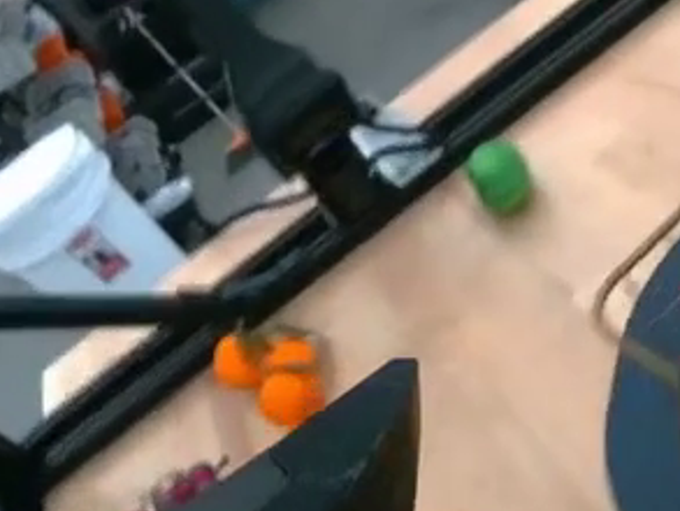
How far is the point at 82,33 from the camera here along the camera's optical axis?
12.280ft

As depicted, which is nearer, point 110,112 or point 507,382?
point 507,382

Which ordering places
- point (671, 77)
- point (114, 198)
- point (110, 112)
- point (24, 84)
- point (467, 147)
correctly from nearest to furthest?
point (671, 77) < point (467, 147) < point (114, 198) < point (24, 84) < point (110, 112)

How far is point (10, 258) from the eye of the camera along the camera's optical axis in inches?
88.85

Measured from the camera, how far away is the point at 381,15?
3283 mm

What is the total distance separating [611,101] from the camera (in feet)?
1.949

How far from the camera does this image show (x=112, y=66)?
3700mm

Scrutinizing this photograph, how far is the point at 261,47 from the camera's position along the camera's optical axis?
0.592 meters

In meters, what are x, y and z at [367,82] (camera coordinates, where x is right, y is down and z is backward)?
(0.117, -0.660, -2.894)

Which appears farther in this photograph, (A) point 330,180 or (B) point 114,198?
(B) point 114,198

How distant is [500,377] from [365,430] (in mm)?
405

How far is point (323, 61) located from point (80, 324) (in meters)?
2.832

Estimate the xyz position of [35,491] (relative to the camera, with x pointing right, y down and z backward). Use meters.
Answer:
(-0.242, 0.192, -0.662)

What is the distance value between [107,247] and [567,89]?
1.914 metres

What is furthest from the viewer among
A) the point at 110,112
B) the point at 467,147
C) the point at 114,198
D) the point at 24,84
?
the point at 110,112

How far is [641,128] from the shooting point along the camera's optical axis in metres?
0.550

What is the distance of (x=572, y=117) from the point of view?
0.611 meters

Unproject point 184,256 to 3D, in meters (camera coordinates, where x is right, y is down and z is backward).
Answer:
(-0.495, 0.003, -2.606)

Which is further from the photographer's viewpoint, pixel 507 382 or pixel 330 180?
pixel 330 180

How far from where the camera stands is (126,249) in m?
2.383

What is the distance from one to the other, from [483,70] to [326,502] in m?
0.709

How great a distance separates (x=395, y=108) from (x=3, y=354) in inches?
101.60

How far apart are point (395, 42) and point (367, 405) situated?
3062 millimetres
